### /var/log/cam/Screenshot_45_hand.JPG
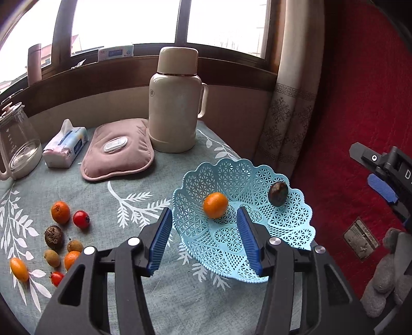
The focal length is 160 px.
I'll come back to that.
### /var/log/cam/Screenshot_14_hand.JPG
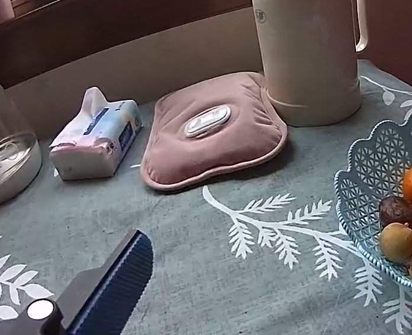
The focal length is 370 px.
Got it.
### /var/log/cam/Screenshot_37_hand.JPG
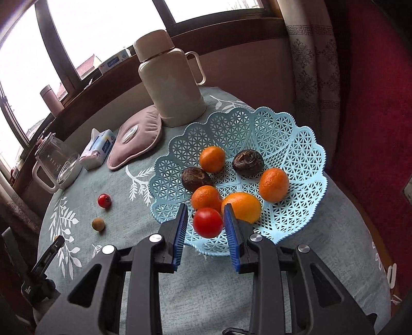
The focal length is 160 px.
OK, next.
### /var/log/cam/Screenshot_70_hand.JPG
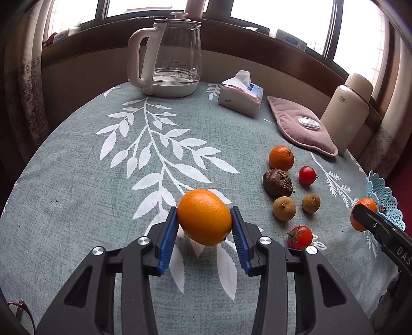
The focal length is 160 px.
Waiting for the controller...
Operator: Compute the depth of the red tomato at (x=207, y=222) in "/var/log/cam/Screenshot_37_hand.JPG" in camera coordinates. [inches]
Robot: 4.6
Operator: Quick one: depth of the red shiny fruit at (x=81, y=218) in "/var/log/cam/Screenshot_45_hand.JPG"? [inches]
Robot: 7.1
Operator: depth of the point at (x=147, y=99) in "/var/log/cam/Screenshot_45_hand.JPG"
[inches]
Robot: 20.2
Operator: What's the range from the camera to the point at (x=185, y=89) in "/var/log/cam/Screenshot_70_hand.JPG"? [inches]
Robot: 12.9
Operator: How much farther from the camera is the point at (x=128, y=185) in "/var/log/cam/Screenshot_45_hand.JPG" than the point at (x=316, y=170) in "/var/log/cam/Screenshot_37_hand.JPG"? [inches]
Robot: 5.1
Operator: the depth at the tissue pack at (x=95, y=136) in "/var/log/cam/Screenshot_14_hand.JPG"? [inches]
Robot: 18.0
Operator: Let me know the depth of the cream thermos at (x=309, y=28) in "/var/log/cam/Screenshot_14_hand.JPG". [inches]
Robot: 14.8
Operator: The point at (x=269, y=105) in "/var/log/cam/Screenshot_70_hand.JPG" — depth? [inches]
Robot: 16.4
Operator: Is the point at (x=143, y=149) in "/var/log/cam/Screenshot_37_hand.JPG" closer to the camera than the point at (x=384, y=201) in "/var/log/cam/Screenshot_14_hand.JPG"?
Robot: No.
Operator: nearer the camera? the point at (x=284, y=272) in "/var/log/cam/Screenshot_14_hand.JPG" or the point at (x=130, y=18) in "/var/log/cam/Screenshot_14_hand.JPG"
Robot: point at (x=284, y=272) in "/var/log/cam/Screenshot_14_hand.JPG"
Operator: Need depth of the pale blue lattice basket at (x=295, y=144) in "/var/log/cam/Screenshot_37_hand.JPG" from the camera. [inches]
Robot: 7.2
